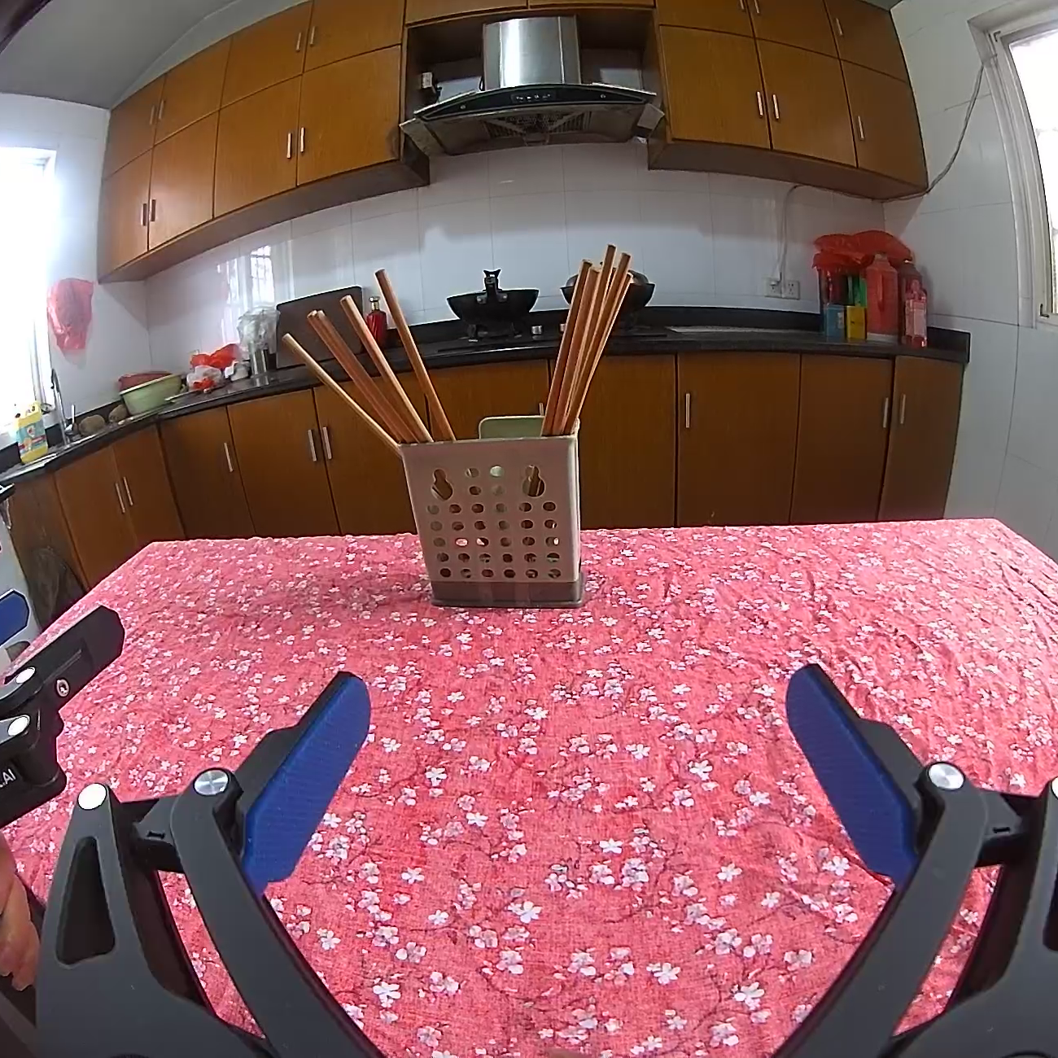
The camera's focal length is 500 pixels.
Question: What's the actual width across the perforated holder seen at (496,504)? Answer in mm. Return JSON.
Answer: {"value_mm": 124}

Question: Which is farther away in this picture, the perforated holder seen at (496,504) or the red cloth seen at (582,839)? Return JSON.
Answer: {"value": "perforated holder"}

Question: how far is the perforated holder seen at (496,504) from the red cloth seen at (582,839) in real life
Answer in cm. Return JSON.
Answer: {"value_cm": 23.3}

